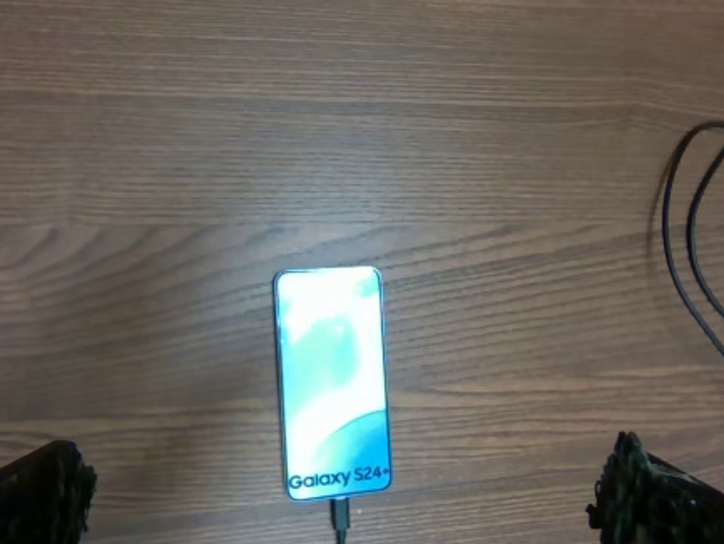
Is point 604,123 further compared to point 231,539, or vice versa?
point 604,123

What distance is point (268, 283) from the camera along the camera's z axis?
0.38m

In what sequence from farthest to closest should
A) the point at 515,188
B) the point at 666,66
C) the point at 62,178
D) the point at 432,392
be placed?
the point at 666,66 → the point at 515,188 → the point at 432,392 → the point at 62,178

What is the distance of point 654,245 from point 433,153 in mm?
207

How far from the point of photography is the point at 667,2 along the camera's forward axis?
0.48 metres

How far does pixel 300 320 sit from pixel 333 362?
0.122 feet

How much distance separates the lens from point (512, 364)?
41.9cm

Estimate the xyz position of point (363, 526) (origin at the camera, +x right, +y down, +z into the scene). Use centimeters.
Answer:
(0.1, 18.1, 38.3)

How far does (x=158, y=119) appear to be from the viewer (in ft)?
1.21

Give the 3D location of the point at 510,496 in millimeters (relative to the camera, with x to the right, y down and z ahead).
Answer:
(113, 171, 412)

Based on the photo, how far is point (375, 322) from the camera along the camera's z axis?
15.16 inches

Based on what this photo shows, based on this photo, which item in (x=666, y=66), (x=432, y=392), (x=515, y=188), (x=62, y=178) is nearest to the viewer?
(x=62, y=178)

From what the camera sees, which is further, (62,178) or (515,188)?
(515,188)

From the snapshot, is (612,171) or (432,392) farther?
(612,171)

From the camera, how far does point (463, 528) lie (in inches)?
15.79

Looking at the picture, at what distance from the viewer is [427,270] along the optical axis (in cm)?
40.7

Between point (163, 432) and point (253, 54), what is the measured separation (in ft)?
0.88

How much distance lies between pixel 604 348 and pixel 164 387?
0.34 meters

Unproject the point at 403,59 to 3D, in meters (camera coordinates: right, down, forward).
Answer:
(0.032, -0.161, 0.415)

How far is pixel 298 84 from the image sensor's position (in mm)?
393

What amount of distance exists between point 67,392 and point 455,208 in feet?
0.98

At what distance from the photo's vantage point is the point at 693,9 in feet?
1.59

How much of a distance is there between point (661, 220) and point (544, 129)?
0.13m
